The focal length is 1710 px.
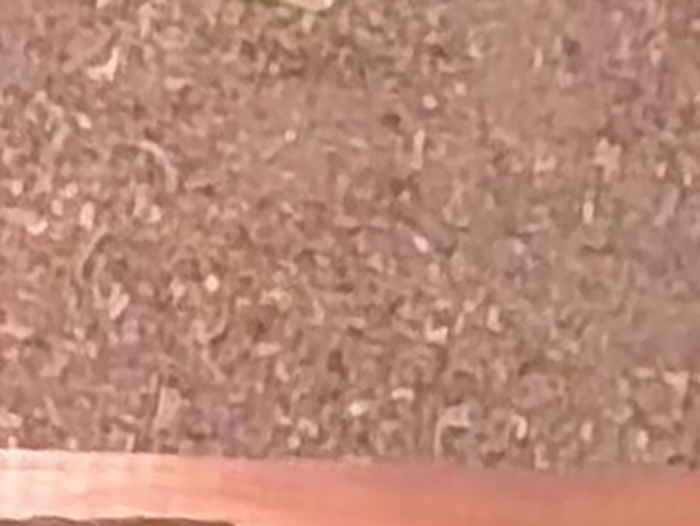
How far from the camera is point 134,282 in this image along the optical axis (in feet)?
2.28

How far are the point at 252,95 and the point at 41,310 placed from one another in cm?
13.3

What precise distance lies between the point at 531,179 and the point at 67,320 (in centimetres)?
20.1

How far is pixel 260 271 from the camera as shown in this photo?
27.42 inches

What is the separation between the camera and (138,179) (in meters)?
0.72

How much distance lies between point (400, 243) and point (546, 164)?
0.07 meters

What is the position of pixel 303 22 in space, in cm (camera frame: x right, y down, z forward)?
(-2.0, -10.6, 75.1)

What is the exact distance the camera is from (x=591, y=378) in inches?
26.85

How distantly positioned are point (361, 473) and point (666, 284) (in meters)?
0.49

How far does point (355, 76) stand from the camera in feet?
2.44

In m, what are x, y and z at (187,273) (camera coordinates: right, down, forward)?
(-0.066, 0.004, 0.696)

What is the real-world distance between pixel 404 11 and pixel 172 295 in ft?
0.56

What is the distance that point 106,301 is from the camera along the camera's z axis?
69.2 cm

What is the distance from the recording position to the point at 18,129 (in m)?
0.73

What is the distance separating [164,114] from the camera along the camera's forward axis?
73.4 cm

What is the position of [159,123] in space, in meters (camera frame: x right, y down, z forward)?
(-0.082, -0.060, 0.732)

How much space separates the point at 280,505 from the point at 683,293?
0.49m

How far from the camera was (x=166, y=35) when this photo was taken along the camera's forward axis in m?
0.75
